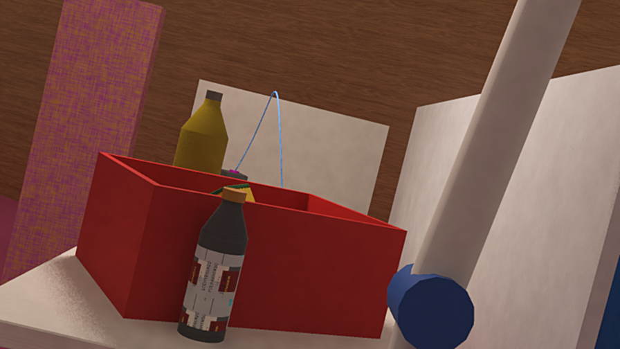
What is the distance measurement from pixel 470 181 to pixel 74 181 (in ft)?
7.299

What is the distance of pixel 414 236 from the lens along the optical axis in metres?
1.789

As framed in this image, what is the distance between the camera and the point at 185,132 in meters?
1.280

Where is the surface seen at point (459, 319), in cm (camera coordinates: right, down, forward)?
(16.8, 16.2, 79.9)

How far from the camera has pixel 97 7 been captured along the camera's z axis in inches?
106.80

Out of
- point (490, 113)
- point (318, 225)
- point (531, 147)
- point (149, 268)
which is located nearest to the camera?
point (490, 113)

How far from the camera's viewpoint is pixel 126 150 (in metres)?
2.746

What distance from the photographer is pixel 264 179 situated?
2220 millimetres

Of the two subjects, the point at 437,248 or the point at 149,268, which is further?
the point at 149,268

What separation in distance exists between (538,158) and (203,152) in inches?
22.50

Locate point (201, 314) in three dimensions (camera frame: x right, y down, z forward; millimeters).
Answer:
(-131, 169, 864)

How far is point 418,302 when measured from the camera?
0.797 meters

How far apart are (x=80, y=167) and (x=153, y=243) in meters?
1.987

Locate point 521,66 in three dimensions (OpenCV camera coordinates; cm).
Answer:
(23.7, -12.1, 80.0)

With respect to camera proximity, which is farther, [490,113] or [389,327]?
[389,327]

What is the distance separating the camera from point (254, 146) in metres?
2.213

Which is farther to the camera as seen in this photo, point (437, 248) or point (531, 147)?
point (531, 147)

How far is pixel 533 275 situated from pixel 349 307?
0.874 ft

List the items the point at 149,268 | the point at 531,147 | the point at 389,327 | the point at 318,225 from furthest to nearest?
the point at 389,327, the point at 531,147, the point at 318,225, the point at 149,268

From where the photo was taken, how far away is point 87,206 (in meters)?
1.128

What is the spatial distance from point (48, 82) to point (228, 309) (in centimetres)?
211.6

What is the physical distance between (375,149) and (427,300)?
144.3 centimetres

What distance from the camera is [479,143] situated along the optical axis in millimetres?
810
